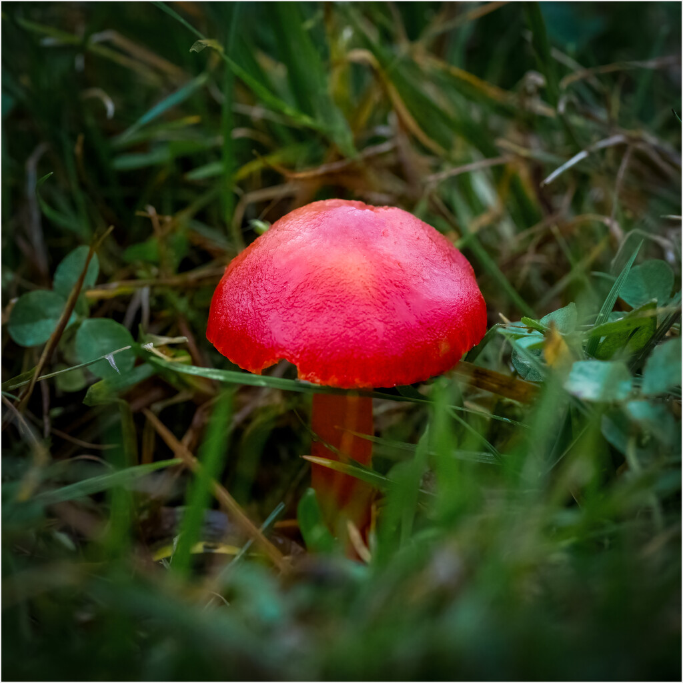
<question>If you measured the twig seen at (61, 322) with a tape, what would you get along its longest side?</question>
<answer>Approx. 27 mm.</answer>
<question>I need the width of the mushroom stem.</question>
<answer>Approx. 8 mm.</answer>
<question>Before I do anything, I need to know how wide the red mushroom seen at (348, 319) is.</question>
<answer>Approx. 37 mm.</answer>
